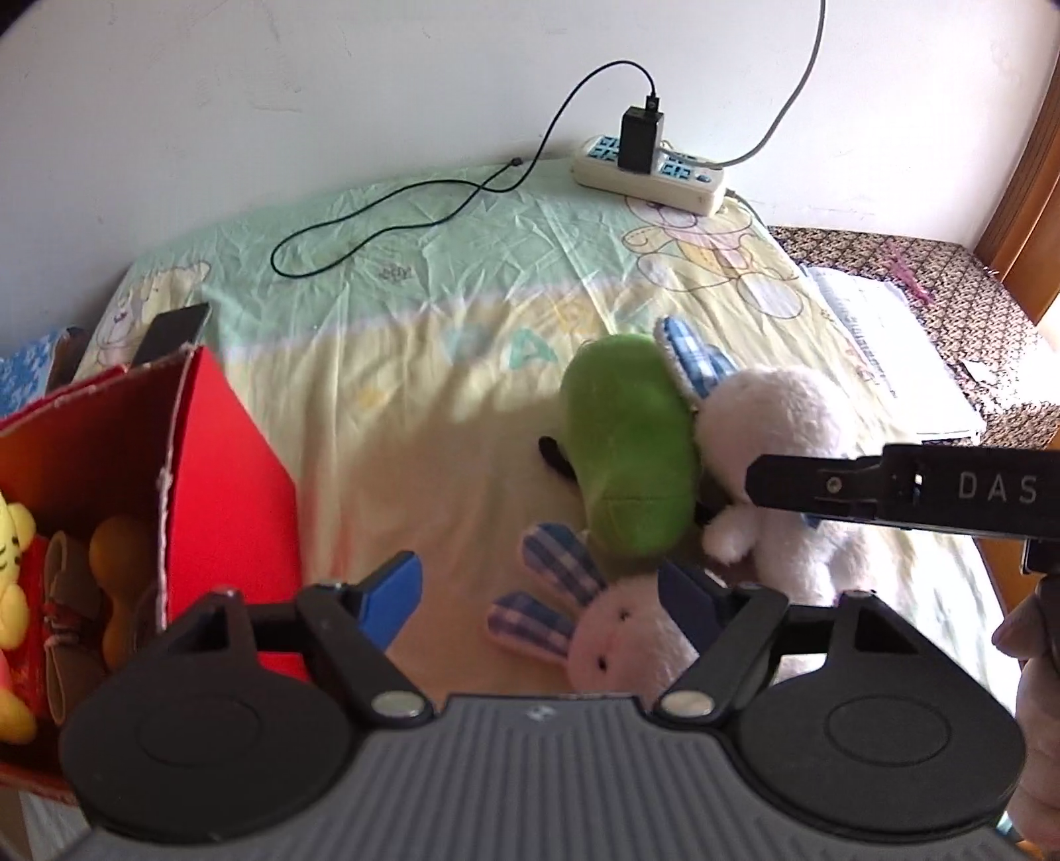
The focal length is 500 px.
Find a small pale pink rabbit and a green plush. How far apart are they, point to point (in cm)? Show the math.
Small pale pink rabbit: at (623, 636), depth: about 18.3 cm
Green plush: at (630, 457), depth: about 22.9 cm
Offset in the image plane: about 7.0 cm
Depth offset = 22.9 - 18.3 = 4.6 cm
Distance = sqrt(offset in the image plane^2 + depth offset^2) = sqrt(7.0^2 + 4.6^2) = 8.4 cm
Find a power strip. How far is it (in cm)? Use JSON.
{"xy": [650, 173], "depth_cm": 45.3}
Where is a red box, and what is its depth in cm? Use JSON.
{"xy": [218, 477], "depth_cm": 17.9}
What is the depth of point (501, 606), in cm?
23.7
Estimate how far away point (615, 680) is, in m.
0.178
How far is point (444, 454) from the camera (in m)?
0.301
